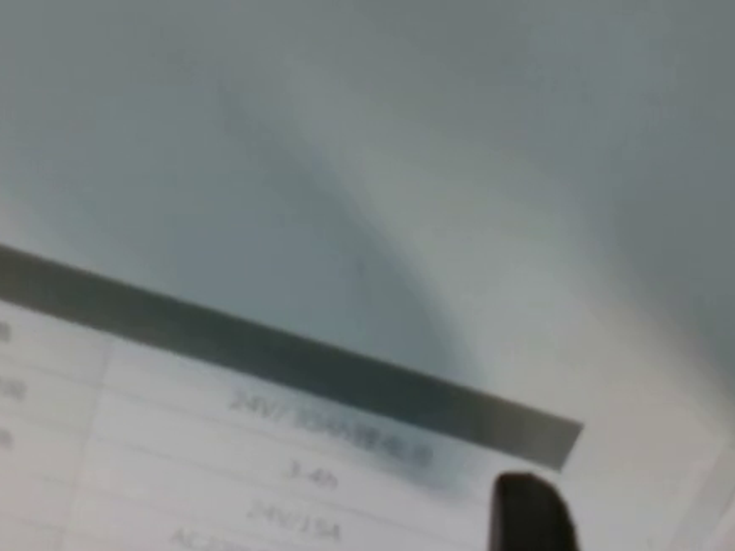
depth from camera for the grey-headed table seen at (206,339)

13.7 cm

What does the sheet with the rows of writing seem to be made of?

It looks like paper, or perhaps a thin printed label.

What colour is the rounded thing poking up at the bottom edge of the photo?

It is black.

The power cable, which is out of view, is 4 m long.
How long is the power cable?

4 m

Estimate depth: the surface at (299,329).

13.5 cm

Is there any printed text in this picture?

Yes, there is some blurry printed text in the lower part of the picture.

